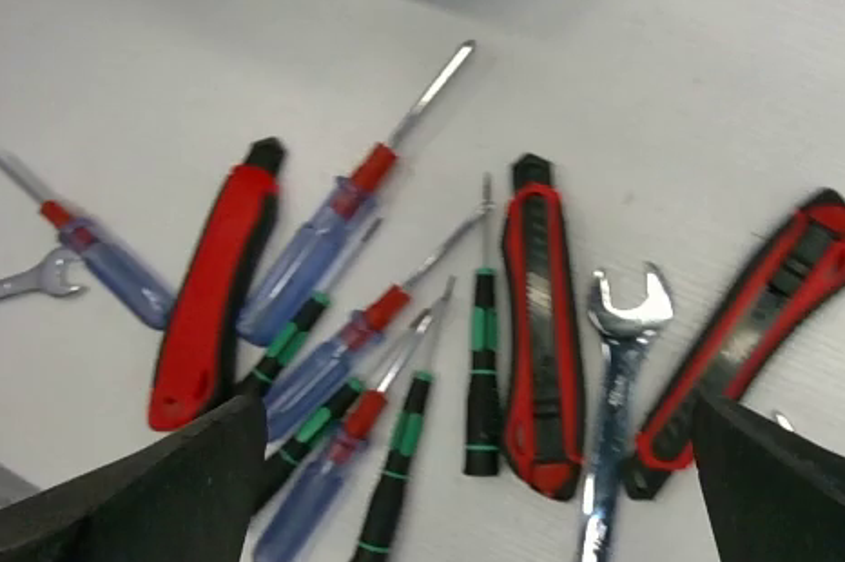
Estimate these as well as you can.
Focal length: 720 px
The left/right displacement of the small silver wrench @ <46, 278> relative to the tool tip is 240 millimetres to the left.
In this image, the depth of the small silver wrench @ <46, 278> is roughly 394 millimetres.
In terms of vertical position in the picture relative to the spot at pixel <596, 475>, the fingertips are further up.
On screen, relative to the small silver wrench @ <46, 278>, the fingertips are lower.
